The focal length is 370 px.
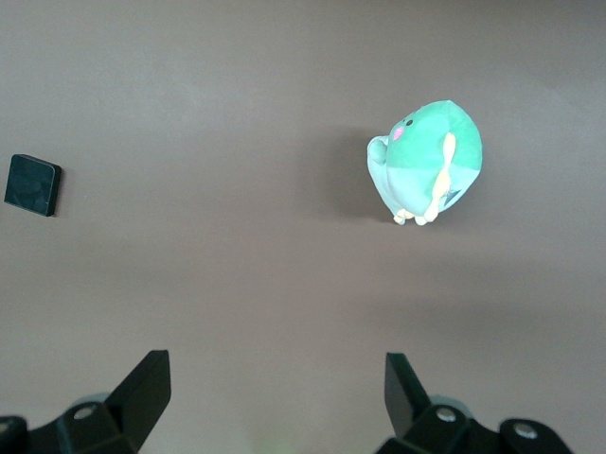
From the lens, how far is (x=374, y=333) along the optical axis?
0.605 meters

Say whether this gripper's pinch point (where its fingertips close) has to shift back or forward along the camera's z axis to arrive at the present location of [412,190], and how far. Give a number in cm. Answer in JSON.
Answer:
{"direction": "forward", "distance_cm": 24.3}

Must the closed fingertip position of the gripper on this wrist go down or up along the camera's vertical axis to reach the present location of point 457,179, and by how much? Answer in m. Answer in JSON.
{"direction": "up", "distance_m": 0.112}

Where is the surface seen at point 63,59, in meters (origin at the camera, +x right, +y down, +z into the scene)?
(-0.369, -0.259, 0.554)

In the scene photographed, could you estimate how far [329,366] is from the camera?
0.618m

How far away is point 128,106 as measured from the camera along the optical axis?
56.3cm

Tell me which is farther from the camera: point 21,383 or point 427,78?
point 21,383

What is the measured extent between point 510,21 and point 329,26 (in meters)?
0.256

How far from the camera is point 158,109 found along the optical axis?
1.840ft

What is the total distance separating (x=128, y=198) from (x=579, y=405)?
816 mm

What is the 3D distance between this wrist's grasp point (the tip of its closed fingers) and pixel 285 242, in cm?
42.6

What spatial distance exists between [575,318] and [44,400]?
0.925 meters

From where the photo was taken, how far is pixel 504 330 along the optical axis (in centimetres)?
59.1

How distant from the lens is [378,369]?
2.012 ft

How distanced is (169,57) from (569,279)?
70.7cm

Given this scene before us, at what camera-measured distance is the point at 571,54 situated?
1.698 ft

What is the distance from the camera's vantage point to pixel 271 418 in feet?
2.103

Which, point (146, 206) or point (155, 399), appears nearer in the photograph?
point (155, 399)

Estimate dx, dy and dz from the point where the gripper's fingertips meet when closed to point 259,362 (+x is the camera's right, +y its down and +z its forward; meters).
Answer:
(-0.067, 0.169, 0.459)

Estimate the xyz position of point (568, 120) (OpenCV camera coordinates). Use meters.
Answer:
(0.387, -0.159, 0.533)

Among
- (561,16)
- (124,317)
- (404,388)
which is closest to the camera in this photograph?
(404,388)

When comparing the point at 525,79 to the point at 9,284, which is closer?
the point at 525,79

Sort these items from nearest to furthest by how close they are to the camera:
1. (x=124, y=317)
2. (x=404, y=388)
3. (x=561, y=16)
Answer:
(x=404, y=388)
(x=561, y=16)
(x=124, y=317)

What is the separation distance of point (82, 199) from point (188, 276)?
0.213 metres

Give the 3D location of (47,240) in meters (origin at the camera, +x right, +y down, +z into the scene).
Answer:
(-0.431, 0.021, 0.607)

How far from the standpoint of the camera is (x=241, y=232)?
588 mm

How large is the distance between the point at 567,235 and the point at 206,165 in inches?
22.46
